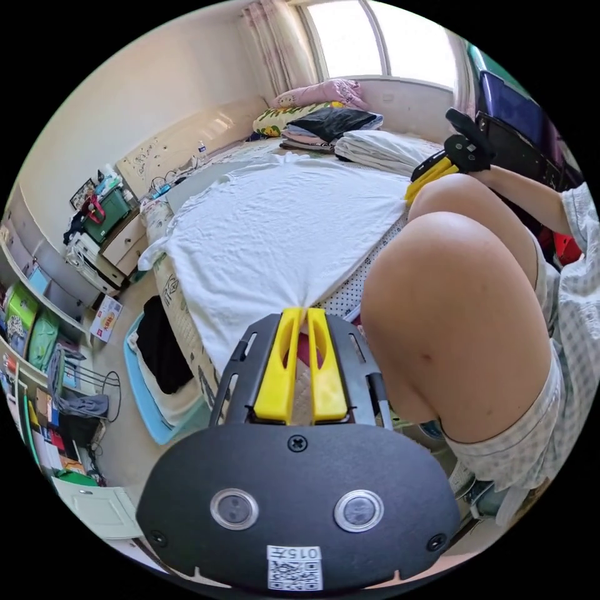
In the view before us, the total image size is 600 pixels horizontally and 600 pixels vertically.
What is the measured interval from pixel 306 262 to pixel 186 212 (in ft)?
2.065

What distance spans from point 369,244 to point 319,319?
0.242m

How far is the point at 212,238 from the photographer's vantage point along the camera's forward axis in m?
0.404

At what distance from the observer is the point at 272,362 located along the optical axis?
81 mm

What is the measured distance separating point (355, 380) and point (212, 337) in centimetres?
25.5

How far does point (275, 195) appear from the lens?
44.9 cm

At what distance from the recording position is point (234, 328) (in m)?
0.259

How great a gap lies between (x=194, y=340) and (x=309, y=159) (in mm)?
736

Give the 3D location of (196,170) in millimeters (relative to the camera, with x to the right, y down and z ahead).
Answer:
(-1095, -1400, 1285)

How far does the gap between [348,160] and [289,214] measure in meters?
0.450

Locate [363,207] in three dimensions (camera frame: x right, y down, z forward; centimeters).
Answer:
(13.5, -21.8, 33.9)

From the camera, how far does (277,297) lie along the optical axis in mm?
268

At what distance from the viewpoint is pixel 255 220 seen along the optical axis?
39.7 cm

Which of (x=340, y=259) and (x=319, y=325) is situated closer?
(x=319, y=325)

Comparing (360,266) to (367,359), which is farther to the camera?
(360,266)

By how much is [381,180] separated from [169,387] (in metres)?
0.982

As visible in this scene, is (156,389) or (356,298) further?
(156,389)

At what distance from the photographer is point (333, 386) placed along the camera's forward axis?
0.229 ft

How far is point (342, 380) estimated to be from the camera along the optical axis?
72 millimetres

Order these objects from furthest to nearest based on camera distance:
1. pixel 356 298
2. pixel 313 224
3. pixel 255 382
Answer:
pixel 313 224
pixel 356 298
pixel 255 382

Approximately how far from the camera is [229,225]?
41.5 centimetres

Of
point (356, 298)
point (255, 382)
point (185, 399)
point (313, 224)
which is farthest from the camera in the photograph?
point (185, 399)

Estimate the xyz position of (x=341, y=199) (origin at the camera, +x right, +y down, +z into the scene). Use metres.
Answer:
(0.094, -0.254, 0.370)
